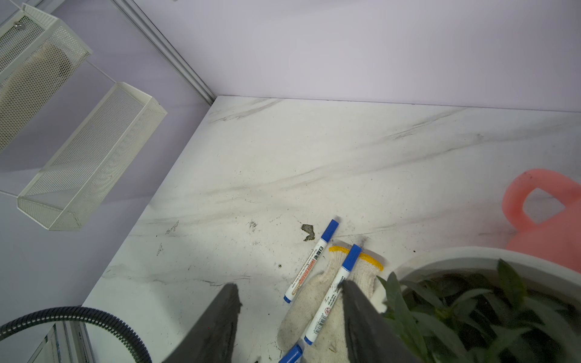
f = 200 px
1. how far left or right do the fingers have to go to be in line with the pot at (472, 255)
Use cm. Answer in JSON. Positive means left.
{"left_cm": -12.7}
